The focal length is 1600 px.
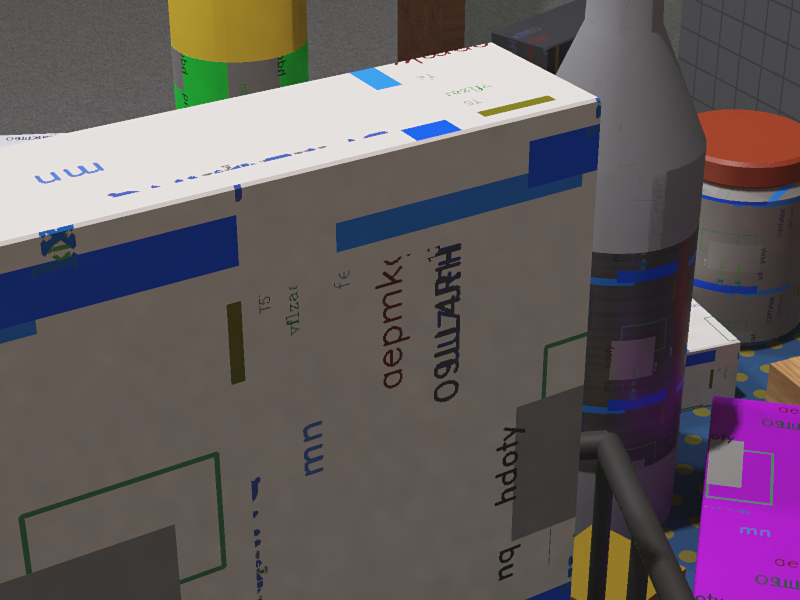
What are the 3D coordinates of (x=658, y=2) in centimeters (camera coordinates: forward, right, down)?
(64.0, 10.3, -11.9)

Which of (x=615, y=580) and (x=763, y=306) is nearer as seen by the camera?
(x=615, y=580)

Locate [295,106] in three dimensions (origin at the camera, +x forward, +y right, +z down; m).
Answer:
(0.432, -0.028, -0.052)

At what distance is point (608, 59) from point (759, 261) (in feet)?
0.838

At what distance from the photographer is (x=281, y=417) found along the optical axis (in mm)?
425

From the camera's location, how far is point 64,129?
3.056 meters

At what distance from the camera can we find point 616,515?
728 millimetres

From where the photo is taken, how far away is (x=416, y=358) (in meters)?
0.442

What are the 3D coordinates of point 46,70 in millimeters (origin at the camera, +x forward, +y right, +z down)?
(3334, -735, -477)

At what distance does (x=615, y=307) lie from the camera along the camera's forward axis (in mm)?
675

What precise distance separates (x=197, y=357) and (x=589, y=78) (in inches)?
11.61

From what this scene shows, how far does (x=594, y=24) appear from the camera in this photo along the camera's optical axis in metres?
0.646

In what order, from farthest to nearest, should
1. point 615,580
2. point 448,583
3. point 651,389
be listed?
point 651,389
point 615,580
point 448,583

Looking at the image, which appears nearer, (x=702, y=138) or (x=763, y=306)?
(x=702, y=138)

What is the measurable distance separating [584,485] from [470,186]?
1.056ft

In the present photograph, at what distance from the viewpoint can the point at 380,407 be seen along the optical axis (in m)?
0.442

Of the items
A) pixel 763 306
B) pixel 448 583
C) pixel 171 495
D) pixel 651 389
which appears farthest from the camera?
pixel 763 306

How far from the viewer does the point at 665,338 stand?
0.691 metres

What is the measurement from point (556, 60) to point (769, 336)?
19.4 centimetres

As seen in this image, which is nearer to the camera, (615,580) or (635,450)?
(615,580)

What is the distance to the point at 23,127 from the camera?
10.056ft

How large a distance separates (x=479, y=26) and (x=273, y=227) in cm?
323.5
